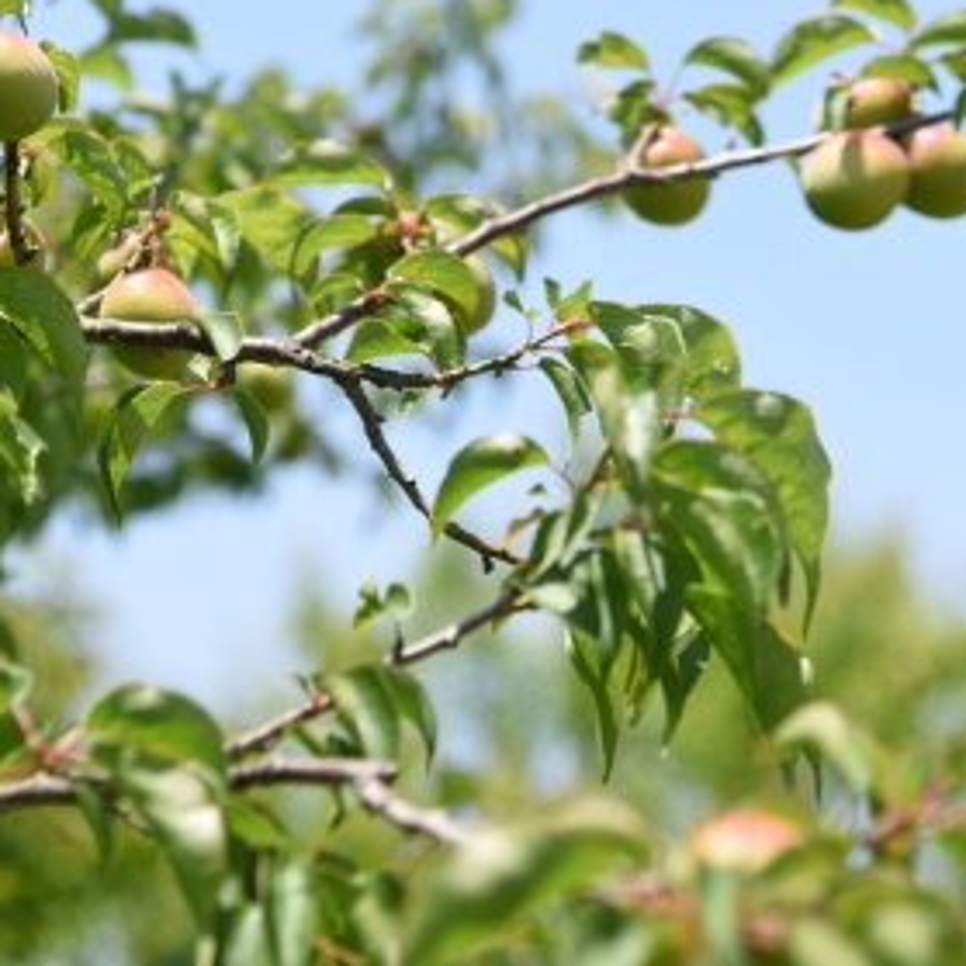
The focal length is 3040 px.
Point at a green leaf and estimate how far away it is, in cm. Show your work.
Pixel: (780, 462)
Edges: (742, 392), (815, 600)
Span in the image = sqrt((815 - 742)**2 + (600 - 392)**2) = 220 px
Physical span ~ 5.8 cm
Depth = focal length * physical span / span in the image = 3040 * 5.8 / 220 = 80.1 cm
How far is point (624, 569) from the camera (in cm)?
76.7
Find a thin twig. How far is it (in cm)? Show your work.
Pixel: (392, 659)
Edges: (230, 753), (521, 593)
Span in the image = sqrt((521 - 230)**2 + (753 - 593)**2) = 332 px
Physical span ~ 8.6 cm
Depth = focal length * physical span / span in the image = 3040 * 8.6 / 332 = 78.7 cm
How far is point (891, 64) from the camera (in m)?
1.109
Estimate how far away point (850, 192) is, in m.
1.081
